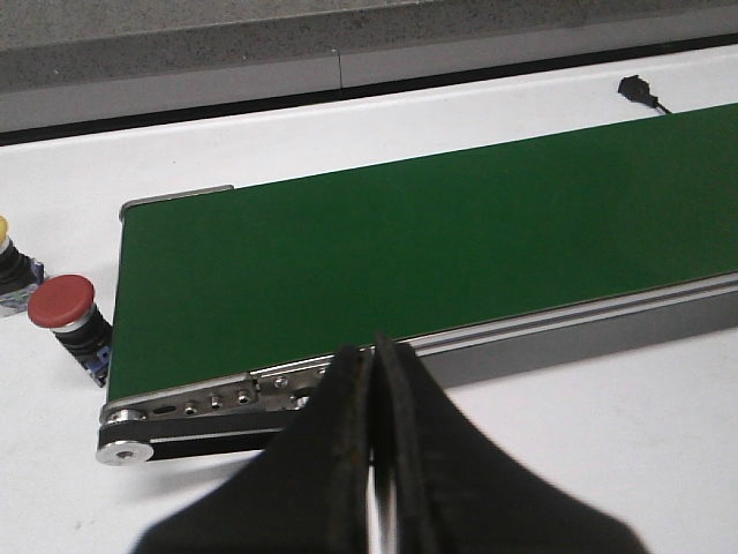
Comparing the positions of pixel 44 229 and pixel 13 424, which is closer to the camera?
pixel 13 424

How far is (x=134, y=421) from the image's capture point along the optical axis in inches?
11.53

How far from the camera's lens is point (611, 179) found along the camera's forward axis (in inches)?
15.68

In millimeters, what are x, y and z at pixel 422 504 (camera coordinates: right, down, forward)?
(6, 30, 67)

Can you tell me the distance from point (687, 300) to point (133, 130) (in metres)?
0.501

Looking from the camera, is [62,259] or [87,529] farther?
[62,259]

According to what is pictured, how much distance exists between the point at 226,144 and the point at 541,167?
297mm

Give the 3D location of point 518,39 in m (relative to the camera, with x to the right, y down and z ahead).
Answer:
(0.150, -0.215, 0.578)

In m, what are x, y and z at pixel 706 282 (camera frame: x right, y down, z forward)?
(0.203, 0.019, 0.344)

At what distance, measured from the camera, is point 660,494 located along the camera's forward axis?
0.328 metres

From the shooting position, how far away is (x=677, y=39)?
2.040 feet

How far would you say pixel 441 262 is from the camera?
0.356 meters

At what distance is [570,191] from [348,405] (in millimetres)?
340

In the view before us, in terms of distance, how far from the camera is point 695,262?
34.9 cm

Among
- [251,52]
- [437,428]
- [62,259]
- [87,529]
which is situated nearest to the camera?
[437,428]

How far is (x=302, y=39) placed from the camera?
528 millimetres

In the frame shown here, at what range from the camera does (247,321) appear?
0.333 metres

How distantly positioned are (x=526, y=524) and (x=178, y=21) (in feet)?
1.756

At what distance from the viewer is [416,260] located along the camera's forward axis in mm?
358

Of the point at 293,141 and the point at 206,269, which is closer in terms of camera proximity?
the point at 206,269

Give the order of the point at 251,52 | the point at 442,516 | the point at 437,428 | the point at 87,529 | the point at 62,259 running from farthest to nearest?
the point at 251,52, the point at 62,259, the point at 87,529, the point at 437,428, the point at 442,516

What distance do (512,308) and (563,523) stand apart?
27.9 cm

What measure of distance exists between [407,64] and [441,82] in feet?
0.147
